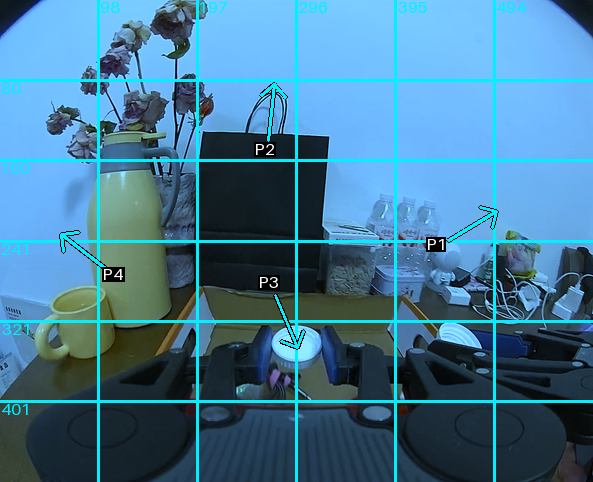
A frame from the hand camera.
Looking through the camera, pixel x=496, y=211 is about 67.7 cm away.
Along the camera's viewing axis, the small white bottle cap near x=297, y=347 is 14.1 cm out.
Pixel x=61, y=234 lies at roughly 58.8 cm from the camera.
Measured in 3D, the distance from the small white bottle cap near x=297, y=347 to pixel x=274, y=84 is 61.3 cm.
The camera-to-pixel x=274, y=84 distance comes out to 53.5 cm.
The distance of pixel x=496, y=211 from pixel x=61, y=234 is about 131.7 cm.
